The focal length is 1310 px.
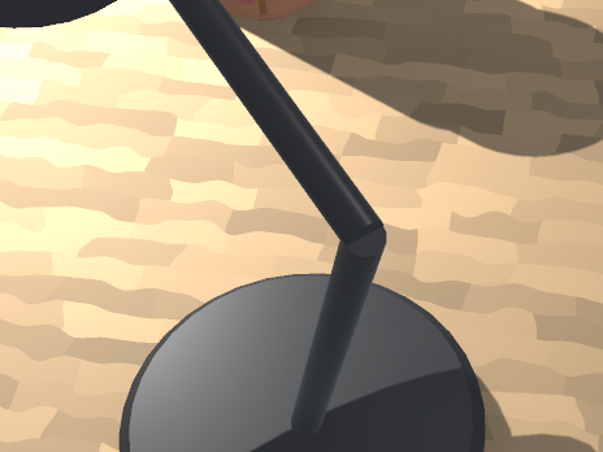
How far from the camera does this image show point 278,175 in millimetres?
617

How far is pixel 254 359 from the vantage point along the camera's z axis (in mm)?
533

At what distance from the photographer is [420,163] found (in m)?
0.615

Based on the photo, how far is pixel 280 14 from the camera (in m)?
0.676

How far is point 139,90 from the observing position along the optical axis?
660mm

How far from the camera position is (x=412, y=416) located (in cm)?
51.0

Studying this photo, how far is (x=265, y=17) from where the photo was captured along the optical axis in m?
0.676

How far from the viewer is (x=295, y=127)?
0.352 m
